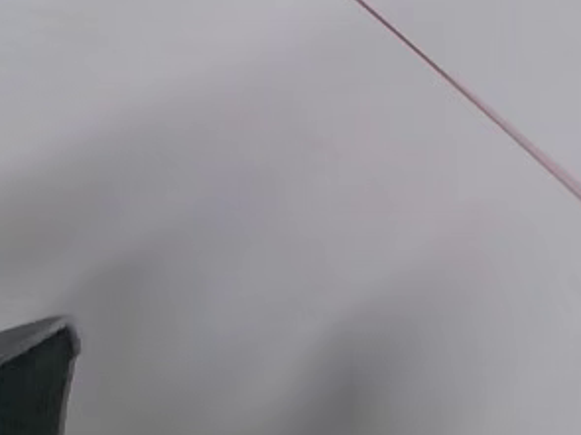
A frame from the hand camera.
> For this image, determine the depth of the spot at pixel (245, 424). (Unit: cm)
The camera is 17 centimetres from the spot at pixel (245, 424).
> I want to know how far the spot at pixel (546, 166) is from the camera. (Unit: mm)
The camera is 262 millimetres from the spot at pixel (546, 166).
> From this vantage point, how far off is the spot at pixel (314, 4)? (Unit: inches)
Looks like 11 inches.
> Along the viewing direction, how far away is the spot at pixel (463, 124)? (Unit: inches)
Its depth is about 10 inches.
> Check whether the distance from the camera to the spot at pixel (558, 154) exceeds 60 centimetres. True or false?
False
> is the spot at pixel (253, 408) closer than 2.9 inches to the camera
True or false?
False
